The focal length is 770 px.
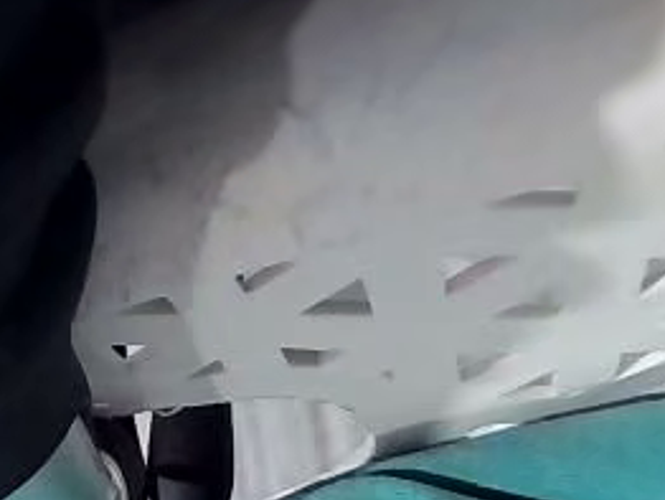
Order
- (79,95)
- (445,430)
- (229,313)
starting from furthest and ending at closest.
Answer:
(445,430)
(229,313)
(79,95)

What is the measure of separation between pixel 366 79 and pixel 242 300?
1.01 inches

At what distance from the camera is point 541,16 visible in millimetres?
69

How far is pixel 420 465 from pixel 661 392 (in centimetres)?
3.1

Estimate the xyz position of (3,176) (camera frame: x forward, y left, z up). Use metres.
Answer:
(0.053, 0.023, 0.006)

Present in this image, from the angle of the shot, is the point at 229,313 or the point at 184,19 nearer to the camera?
the point at 184,19

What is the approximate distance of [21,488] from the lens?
75 millimetres

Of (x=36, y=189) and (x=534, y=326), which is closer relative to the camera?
(x=36, y=189)

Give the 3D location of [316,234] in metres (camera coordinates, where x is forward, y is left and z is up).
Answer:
(0.079, 0.002, 0.001)

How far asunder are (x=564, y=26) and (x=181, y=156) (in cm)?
3.2

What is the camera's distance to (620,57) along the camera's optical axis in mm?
72

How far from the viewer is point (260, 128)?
0.069 meters

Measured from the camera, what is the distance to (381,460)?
11.0 centimetres

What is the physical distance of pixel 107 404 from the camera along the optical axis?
0.089m

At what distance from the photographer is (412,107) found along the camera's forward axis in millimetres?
72

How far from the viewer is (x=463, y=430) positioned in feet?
0.355

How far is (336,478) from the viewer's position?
111 mm

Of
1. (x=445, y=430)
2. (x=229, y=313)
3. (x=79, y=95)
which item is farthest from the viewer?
(x=445, y=430)

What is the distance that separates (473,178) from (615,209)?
16 millimetres

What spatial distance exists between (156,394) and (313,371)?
0.019 meters

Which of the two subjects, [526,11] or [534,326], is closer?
[526,11]

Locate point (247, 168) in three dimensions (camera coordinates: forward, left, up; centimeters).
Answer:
(7.2, 0.8, 0.7)
